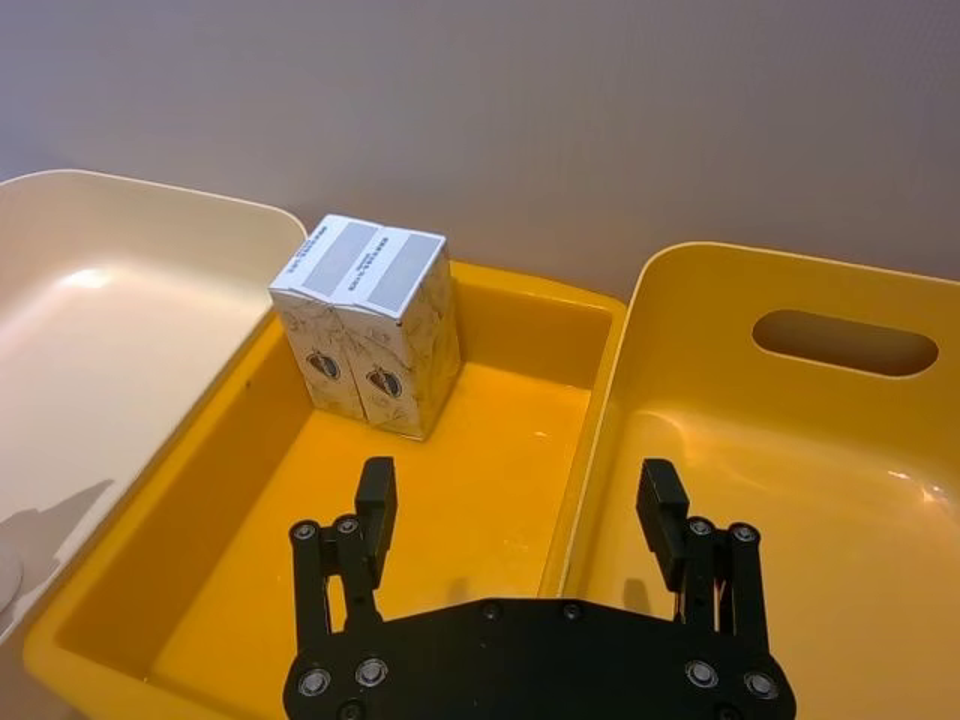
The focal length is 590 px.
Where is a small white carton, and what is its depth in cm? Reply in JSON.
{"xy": [365, 293], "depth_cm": 27.0}
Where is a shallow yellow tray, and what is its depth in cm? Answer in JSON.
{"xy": [828, 446], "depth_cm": 31.8}
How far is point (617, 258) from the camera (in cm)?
30.2
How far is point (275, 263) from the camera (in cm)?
38.8
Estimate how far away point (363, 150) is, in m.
0.309
